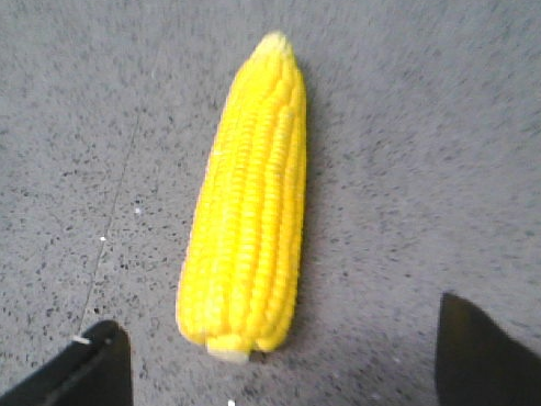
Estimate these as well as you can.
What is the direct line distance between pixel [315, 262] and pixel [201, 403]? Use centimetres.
8.5 centimetres.
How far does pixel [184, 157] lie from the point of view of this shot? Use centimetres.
30.4 centimetres.
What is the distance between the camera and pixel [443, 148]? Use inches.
11.8 inches.
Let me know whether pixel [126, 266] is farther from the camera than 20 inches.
No.
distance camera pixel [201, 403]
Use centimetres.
23.8 centimetres.
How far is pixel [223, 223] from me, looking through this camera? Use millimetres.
232 millimetres.
